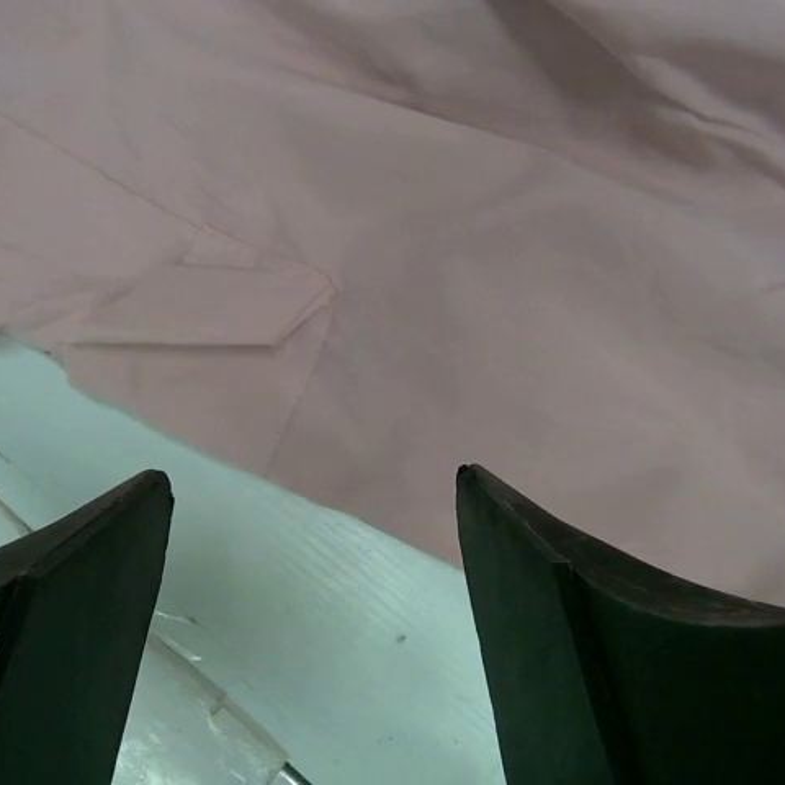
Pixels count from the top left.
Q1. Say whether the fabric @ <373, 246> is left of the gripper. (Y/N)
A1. N

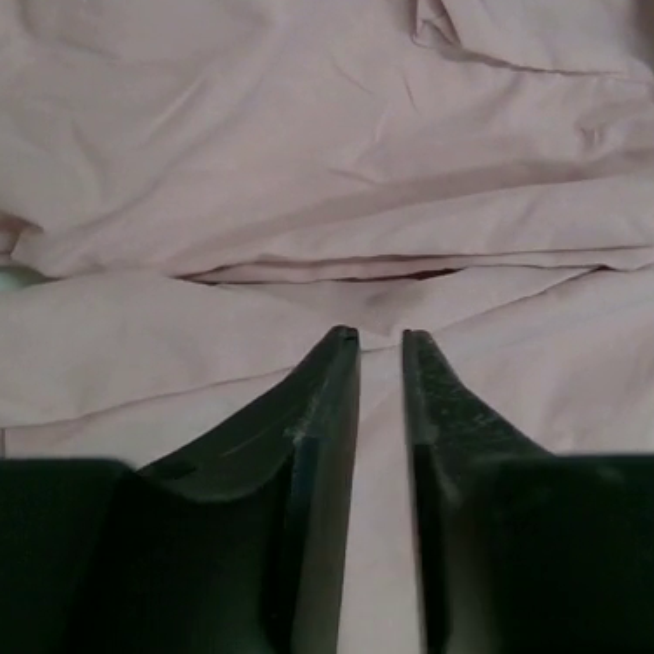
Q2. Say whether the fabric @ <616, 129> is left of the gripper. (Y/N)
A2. N

